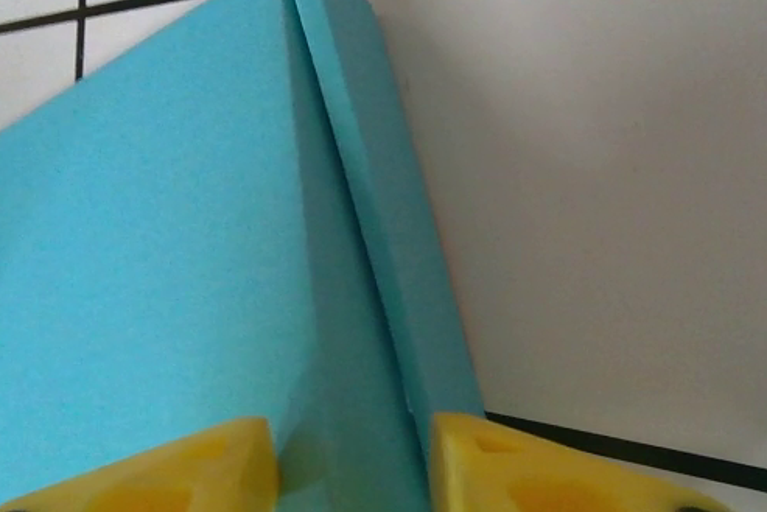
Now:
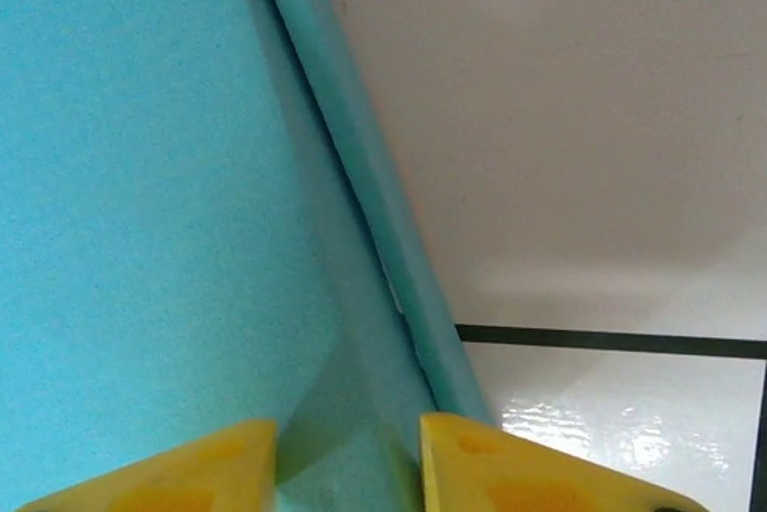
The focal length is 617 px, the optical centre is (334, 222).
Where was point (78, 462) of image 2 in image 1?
hidden
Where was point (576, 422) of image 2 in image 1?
out of view
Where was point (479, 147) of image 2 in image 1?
[525, 230]
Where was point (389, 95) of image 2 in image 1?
[440, 174]
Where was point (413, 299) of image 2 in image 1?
[413, 367]
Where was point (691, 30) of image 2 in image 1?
[759, 117]
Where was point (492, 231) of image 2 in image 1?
[534, 319]
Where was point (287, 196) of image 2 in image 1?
[290, 245]
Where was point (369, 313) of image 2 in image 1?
[355, 368]
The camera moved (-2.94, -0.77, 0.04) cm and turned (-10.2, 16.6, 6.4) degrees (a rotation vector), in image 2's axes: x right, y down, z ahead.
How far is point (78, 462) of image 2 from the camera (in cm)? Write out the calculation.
In image 1: hidden, so can't triangulate
Estimated depth ≈ 11.7 cm
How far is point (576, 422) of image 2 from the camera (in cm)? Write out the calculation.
In image 1: out of view, so can't triangulate
Estimated depth ≈ 13.3 cm
